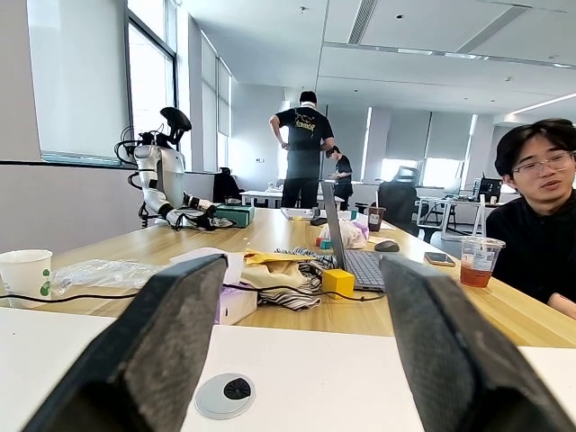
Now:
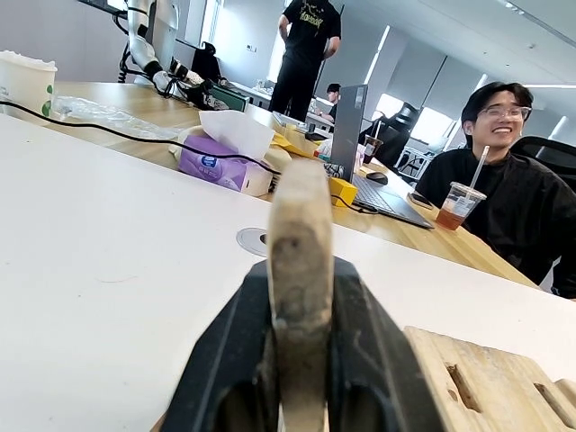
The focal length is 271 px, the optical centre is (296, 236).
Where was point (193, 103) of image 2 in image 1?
[202, 228]
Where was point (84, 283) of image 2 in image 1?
out of view
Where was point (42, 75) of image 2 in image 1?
[37, 263]
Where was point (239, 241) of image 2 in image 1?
[197, 404]
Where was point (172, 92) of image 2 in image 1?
[182, 224]
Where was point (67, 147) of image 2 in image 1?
[49, 327]
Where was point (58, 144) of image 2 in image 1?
[42, 327]
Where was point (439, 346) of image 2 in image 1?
out of view
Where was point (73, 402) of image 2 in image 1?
out of view
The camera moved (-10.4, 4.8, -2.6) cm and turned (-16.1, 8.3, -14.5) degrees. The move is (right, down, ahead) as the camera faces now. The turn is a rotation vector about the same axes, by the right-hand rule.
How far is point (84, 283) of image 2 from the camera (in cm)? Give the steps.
In image 1: out of view, so can't triangulate
Depth by eye ≈ 19.6 cm
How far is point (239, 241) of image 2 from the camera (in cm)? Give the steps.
In image 1: (197, 404)
Lens distortion: small
Corrected for the turn = (197, 404) rotated by (16.1, -8.3, 14.5) degrees = (135, 288)
Shift in x = 135 - 239 = -104 px
Pixels from centre = 135 - 296 = -161 px
Depth = (focal length * move right - pixels from centre * move ahead) / shift = (271 * (-10.4) - (-161) * (-2.6)) / (-104) = (-2818.4 - 418.6) / (-104) = -3237 / (-104) = 31.1 cm
